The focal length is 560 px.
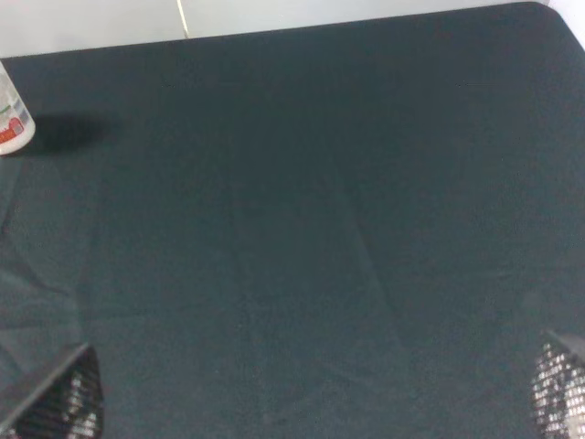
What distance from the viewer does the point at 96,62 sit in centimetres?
63.0

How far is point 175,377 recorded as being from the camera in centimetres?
38.7

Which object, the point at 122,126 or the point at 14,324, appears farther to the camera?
the point at 122,126

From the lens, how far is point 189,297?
0.428 meters

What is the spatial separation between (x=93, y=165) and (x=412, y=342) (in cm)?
32.9

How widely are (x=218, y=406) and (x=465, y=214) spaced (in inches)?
9.94

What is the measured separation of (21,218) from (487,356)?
39.3cm

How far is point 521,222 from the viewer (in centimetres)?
46.2

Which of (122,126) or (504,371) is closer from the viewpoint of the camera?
(504,371)

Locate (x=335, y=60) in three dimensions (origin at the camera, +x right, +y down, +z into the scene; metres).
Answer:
(0.046, -0.176, 0.617)

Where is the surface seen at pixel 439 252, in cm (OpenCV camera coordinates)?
(11.6, 2.6, 44.6)

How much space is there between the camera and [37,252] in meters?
0.460

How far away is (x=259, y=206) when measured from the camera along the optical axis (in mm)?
484

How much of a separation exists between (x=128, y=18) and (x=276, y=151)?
25.7 cm

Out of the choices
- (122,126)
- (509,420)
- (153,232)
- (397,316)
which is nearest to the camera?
(509,420)

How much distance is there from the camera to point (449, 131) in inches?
21.14

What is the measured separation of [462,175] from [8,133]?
16.49 inches

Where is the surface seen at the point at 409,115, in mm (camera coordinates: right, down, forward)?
(114, -103, 554)

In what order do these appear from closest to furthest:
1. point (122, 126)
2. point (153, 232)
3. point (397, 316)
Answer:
point (397, 316) < point (153, 232) < point (122, 126)

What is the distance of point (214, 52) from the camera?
0.635 metres

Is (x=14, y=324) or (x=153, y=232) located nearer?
(x=14, y=324)

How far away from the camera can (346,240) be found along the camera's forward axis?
0.457 metres

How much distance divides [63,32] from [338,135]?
13.59 inches
